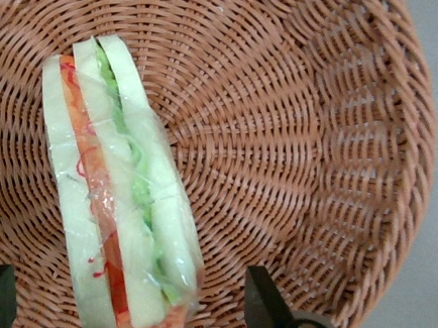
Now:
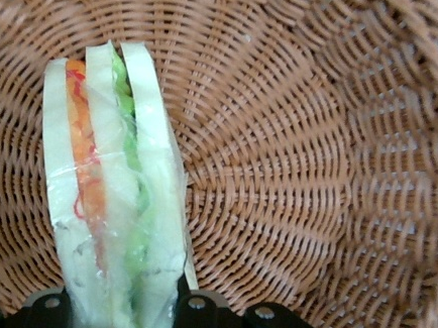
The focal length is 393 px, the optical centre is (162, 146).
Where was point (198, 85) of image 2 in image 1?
[177, 53]
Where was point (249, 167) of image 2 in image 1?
[226, 125]
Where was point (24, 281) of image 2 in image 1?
[30, 238]
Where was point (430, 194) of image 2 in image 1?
[386, 140]
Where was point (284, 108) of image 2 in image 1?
[256, 71]
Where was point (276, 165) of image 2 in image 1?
[250, 122]
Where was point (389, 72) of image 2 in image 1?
[346, 32]
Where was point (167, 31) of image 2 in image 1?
[147, 6]
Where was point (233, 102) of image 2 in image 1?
[209, 67]
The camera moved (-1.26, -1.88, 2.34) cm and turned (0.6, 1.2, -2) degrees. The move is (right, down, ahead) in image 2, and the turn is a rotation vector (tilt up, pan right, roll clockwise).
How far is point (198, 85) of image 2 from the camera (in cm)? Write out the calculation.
Match in image 1: (177, 53)
Lens distortion: small
Corrected for the turn = (177, 53) rotated by (-0.6, -1.2, 2) degrees = (172, 58)
Disparity in y = 58 - 85 = -27 px
Pixels from centre = 58 - 146 = -88 px
Depth = (focal length · move down - pixels from centre · move ahead) / disparity = (393 · (-1.88) - (-88) · 2.34) / (-27) = (-738.84 - (-205.92)) / (-27) = -532.92 / (-27) = 19.7 cm
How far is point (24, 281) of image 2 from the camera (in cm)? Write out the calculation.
Match in image 1: (30, 238)
Lens distortion: small
Corrected for the turn = (30, 238) rotated by (-0.6, -1.2, 2) degrees = (17, 238)
Disparity in y = 238 - 281 = -43 px
Pixels from centre = 238 - 146 = 92 px
Depth = (focal length · move down - pixels from centre · move ahead) / disparity = (393 · (-1.88) - 92 · 2.34) / (-43) = (-738.84 - 215.28) / (-43) = -954.12 / (-43) = 22.2 cm
